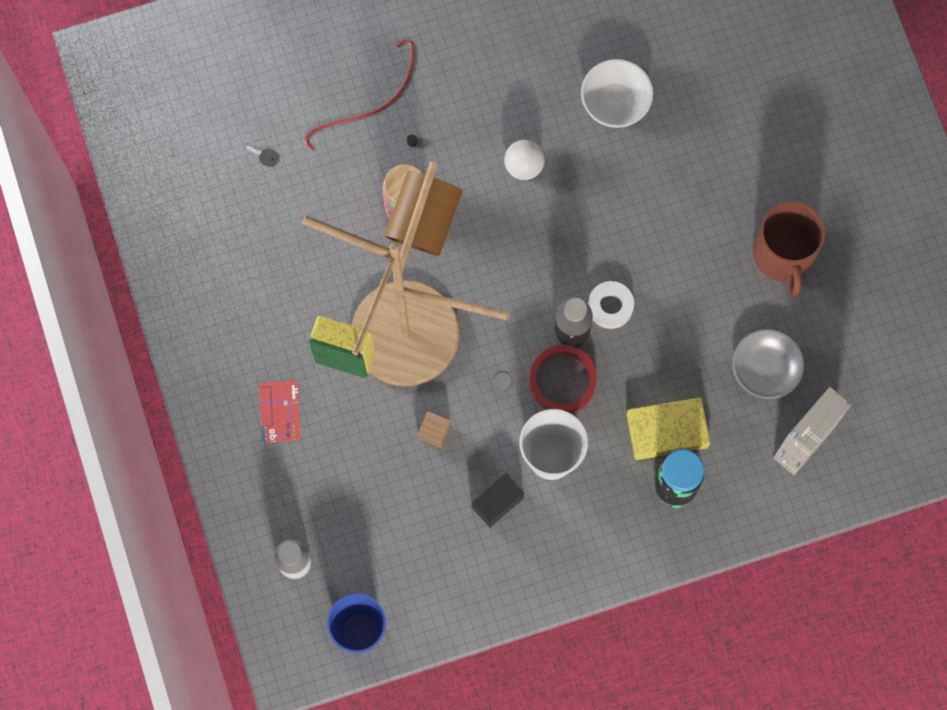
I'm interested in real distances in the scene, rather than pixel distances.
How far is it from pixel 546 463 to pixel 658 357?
0.220m

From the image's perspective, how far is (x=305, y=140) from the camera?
3236 mm

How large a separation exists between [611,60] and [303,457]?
0.720 metres

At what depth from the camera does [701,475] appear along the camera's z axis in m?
2.992

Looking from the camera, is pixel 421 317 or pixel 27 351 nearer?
pixel 421 317

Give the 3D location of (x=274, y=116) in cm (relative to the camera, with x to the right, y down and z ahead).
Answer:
(-28.7, -34.4, 324.9)

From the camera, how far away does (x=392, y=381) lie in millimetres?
3141

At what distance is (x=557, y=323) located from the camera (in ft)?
10.143

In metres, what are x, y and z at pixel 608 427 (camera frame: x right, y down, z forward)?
(0.189, 0.101, 3.138)

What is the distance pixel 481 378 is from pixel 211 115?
55.1 centimetres

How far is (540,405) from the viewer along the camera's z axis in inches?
123.72

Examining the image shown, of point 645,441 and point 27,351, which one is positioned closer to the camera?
point 645,441

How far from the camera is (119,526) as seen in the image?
2.848 metres

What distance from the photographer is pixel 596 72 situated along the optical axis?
3.238 m

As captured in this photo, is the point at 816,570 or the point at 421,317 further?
the point at 816,570

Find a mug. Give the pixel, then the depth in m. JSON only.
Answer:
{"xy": [431, 214], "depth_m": 2.895}

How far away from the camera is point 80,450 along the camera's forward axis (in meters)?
2.851

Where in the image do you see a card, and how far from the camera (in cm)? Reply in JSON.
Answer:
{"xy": [279, 411], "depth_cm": 314.4}

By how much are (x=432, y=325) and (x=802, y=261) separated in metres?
0.521
